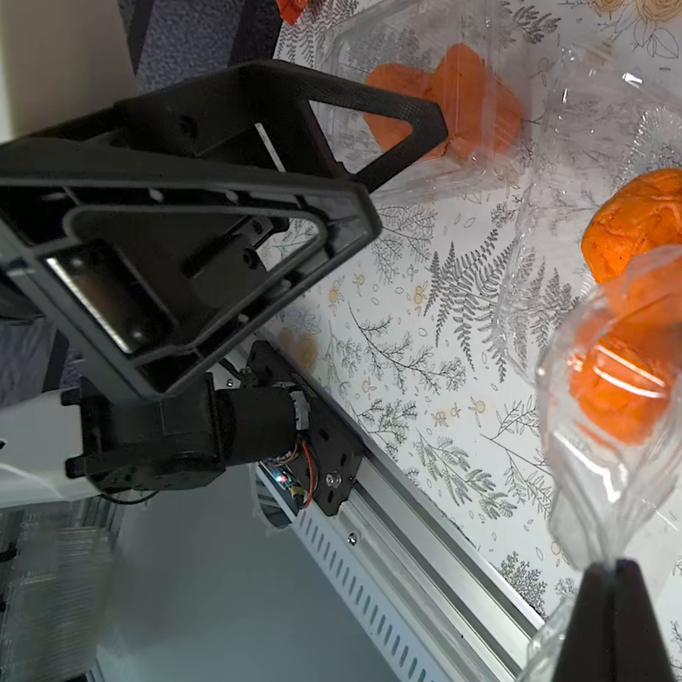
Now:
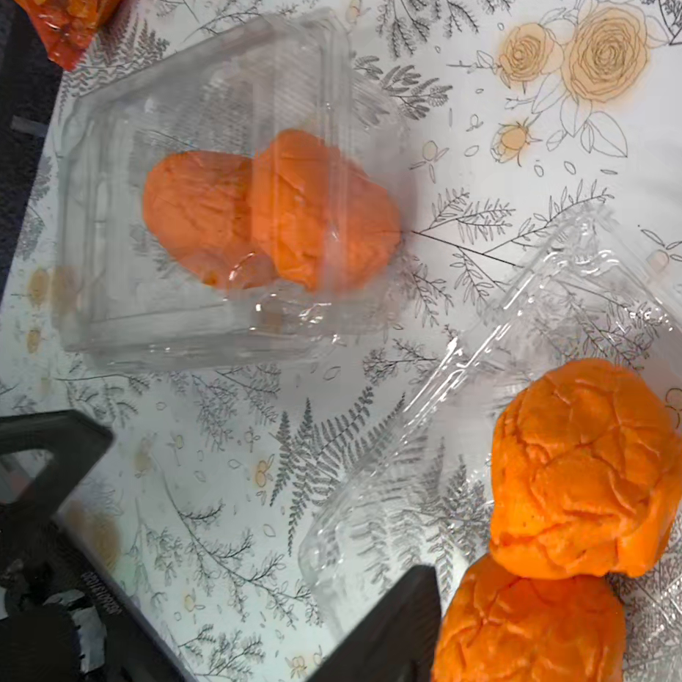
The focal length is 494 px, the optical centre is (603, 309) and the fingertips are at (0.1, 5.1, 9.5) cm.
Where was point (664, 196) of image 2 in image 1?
out of view
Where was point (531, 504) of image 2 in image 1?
[618, 258]
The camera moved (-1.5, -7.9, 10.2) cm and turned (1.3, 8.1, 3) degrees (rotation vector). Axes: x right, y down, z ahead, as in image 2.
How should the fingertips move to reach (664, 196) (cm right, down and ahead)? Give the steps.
In image 1: out of view, so can't triangulate
Estimated depth ≈ 19.9 cm
Right of the camera ≈ 2.5 cm
Down from the camera ≈ -4.2 cm
From the fingertips = (right, down, depth) - fingertips = (2.5, -4.2, 19.9) - (0.1, 5.1, 9.5) = (2.4, -9.3, 10.4) cm
Between the fingers? no
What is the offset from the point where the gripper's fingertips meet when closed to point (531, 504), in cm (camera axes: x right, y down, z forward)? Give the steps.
In image 1: (618, 258)
Lens distortion: small, but non-square pixels can throw off triangulation
Estimated depth ≈ 14.2 cm
Right of the camera ≈ -2.1 cm
Down from the camera ≈ 5.2 cm
From the fingertips = (right, down, depth) - fingertips = (-2.1, 5.2, 14.2) - (0.1, 5.1, 9.5) = (-2.2, 0.1, 4.7) cm
Between the fingers? no
